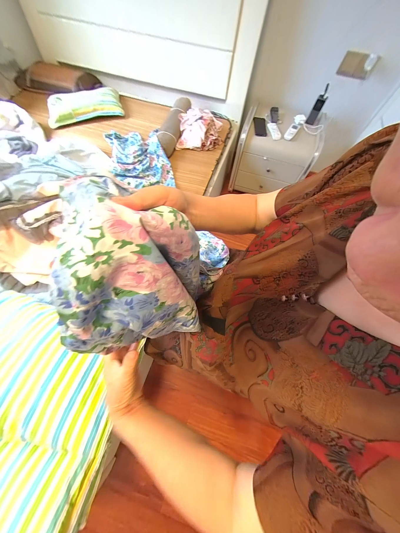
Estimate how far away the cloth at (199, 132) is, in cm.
109.4
